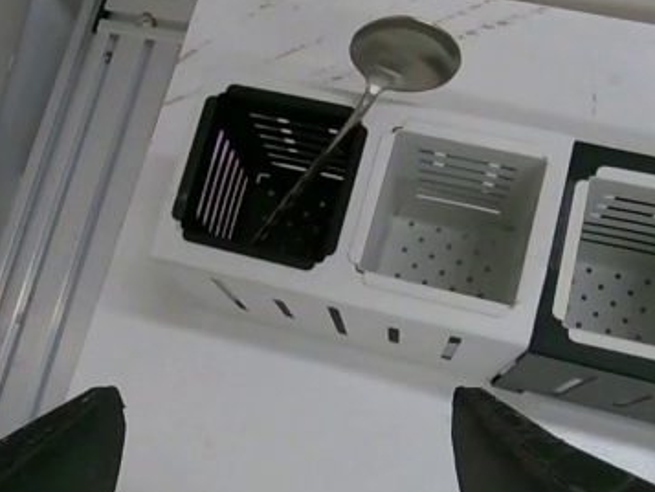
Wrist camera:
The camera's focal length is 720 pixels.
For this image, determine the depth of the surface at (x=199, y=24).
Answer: 54.6 cm
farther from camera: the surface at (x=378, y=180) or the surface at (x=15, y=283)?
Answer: the surface at (x=15, y=283)
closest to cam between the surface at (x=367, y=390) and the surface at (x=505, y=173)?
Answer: the surface at (x=505, y=173)
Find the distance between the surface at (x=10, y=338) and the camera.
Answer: 49.9 cm
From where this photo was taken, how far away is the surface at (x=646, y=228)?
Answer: 38.6 cm
